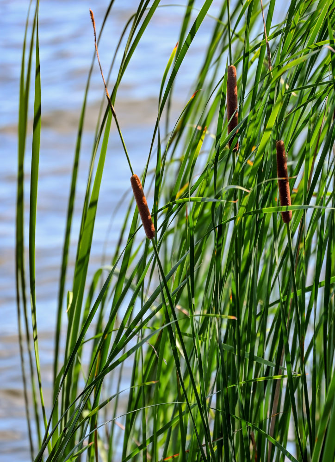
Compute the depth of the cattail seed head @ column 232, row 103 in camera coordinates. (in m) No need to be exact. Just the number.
1.5
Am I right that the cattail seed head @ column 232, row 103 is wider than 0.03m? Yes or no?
no
